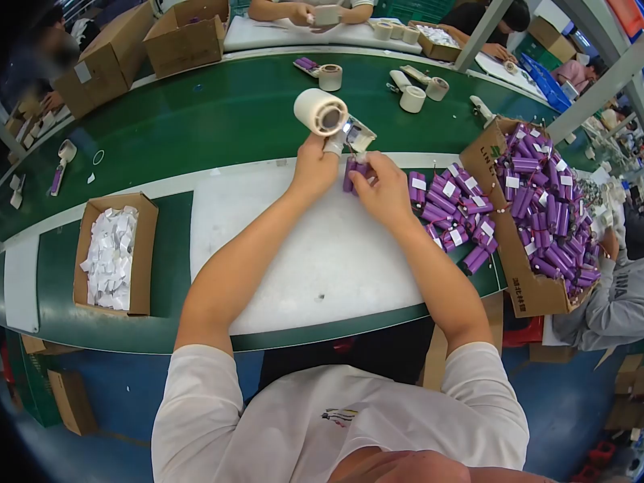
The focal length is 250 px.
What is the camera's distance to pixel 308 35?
53.2 centimetres

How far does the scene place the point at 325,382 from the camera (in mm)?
372

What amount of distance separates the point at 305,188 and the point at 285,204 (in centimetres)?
3.5

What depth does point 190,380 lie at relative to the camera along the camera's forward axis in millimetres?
201

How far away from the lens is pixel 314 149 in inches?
13.25

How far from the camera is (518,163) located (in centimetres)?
35.5

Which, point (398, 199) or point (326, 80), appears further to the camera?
point (326, 80)

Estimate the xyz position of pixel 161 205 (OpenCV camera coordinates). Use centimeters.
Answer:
(-31.6, -6.9, 40.7)

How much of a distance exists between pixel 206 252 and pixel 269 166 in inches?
7.61

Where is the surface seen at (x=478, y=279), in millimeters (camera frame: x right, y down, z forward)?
(328, 82, 442)

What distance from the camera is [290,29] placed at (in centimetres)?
54.3

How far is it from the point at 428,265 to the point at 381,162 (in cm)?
17.4

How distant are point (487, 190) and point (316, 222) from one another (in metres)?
0.37

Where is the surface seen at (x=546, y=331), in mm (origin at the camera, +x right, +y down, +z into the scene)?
(963, 402, 683)

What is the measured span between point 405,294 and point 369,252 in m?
0.10

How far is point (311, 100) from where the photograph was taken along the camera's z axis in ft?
0.91

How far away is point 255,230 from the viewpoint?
1.118 ft

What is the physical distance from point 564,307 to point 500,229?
8.83 inches

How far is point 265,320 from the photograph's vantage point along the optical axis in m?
0.37
